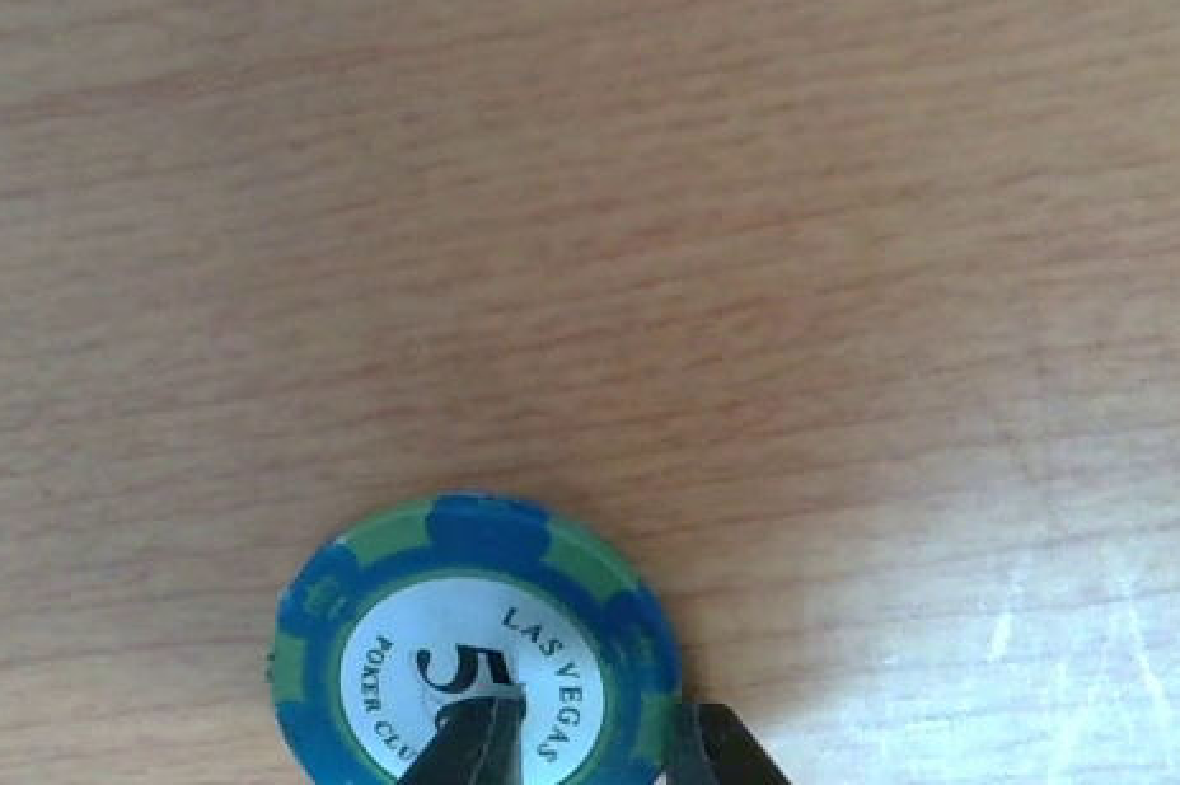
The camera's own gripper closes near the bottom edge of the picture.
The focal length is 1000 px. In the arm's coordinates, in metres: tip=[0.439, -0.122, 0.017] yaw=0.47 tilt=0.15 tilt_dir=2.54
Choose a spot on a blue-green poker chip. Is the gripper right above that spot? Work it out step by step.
Blue-green poker chip: at (456, 595)
Where the gripper would land: (598, 757)
Gap right in the image ≈ -0.013 m
Gap up in the image ≈ 0.017 m
Image right, in the arm's axes = (cos(yaw), sin(yaw)) = (cos(0.47), sin(0.47)) = (0.892, 0.453)
Image up, in the arm's axes = (-sin(yaw), cos(yaw)) = (-0.453, 0.892)
Move = gap right × image right + gap up × image up = -0.013 × (0.892, 0.453) + 0.017 × (-0.453, 0.892) = (-0.019, 0.009) m
Target = tip + move = (0.439, -0.122) + (-0.019, 0.009) = (0.420, -0.113) m
Length of the move = √((-0.019)² + 0.009²) = 0.021 m
Lined up (within 0.02 m)? 0.021 ≥ 0.02, so no
